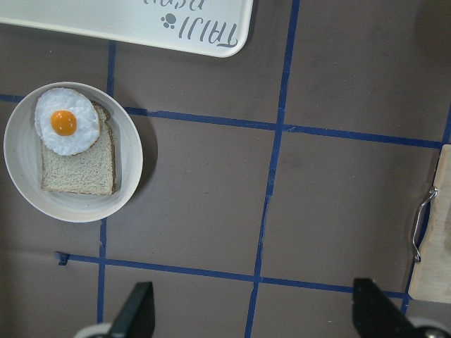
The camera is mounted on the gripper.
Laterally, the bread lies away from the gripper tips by 21.7 cm left.
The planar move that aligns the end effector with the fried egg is 23.3 cm left and 9.9 cm up.
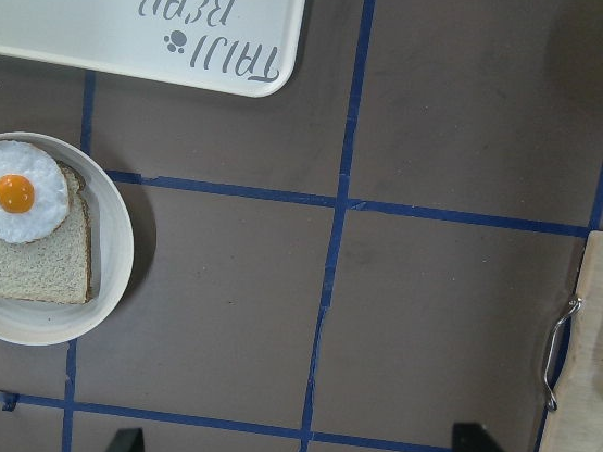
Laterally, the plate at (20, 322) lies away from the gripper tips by 24.9 cm left.
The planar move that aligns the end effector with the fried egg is 22.8 cm left and 8.0 cm up.
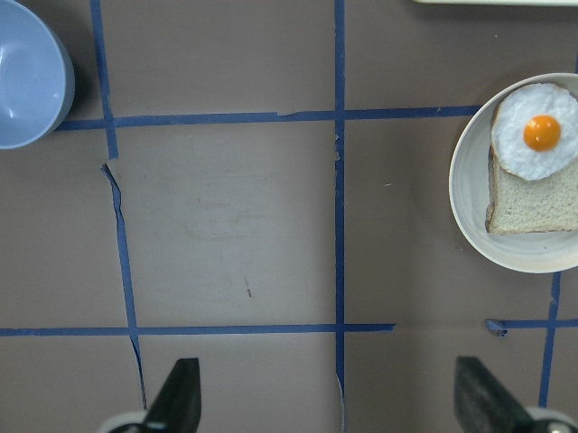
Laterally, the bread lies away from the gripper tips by 22.9 cm right.
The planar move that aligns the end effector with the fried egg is 22.1 cm right and 11.8 cm up.
